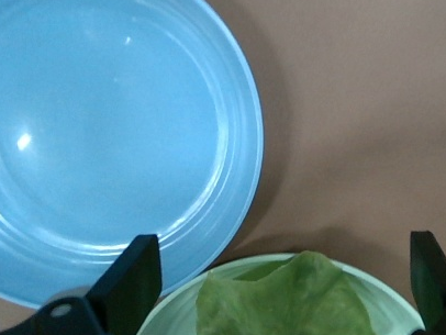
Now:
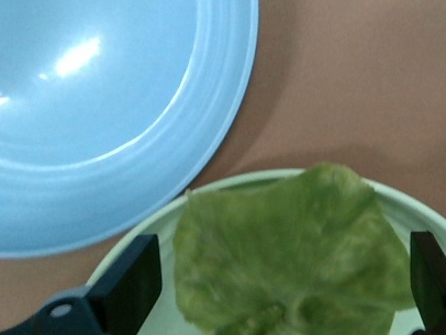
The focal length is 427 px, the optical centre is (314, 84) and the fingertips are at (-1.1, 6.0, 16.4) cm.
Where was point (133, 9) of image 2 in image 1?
[170, 129]
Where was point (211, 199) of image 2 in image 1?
[225, 280]
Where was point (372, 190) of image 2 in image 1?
[341, 270]
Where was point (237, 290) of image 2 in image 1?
out of view
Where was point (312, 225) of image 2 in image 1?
[297, 296]
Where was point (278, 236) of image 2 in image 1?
[272, 308]
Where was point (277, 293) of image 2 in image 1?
out of view
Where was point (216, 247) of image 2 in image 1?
[228, 312]
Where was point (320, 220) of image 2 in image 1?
[303, 292]
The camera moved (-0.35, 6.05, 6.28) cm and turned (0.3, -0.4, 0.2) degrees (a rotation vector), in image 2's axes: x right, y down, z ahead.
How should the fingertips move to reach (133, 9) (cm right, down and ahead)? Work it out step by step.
Match in image 1: (170, 129)
Lens distortion: small
Without the rotation = (170, 129) rotated by (-0.3, 0.4, -0.2) degrees = (173, 132)
Parallax in y = 132 - 9 = 123 px
Pixels from centre = 132 - 84 = 48 px
Depth = (focal length · move down - pixels from centre · move ahead) / parallax = (427 · 6.05 - 48 · 6.28) / 123 = (2583.35 - 301.44) / 123 = 2281.91 / 123 = 18.6 cm
Right of the camera = (x - centre x) · depth / focal length = (133 - 314) · 18.6 / 427 = -7.9 cm
Down from the camera = (y - centre y) · depth / focal length = (9 - 84) · 18.6 / 427 = -3.3 cm
Offset = (right, down, depth) - fingertips = (-7.9, -3.3, 18.6) - (-1.1, 6.0, 16.4) = (-6.8, -9.3, 2.2) cm
Between the fingers? no
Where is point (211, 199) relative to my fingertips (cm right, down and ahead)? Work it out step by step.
Match in image 1: (225, 280)
Lens distortion: small
Without the rotation = (225, 280) rotated by (-0.3, 0.4, -0.2) degrees = (229, 283)
Parallax in y = 283 - 199 = 84 px
Pixels from centre = 283 - 84 = 199 px
Depth = (focal length · move down - pixels from centre · move ahead) / parallax = (427 · 6.05 - 199 · 6.28) / 84 = (2583.35 - 1249.72) / 84 = 1333.63 / 84 = 15.9 cm
Right of the camera = (x - centre x) · depth / focal length = (211 - 314) · 15.9 / 427 = -3.8 cm
Down from the camera = (y - centre y) · depth / focal length = (199 - 84) · 15.9 / 427 = 4.3 cm
Offset = (right, down, depth) - fingertips = (-3.8, 4.3, 15.9) - (-1.1, 6.0, 16.4) = (-2.7, -1.7, -0.5) cm
Between the fingers? maybe
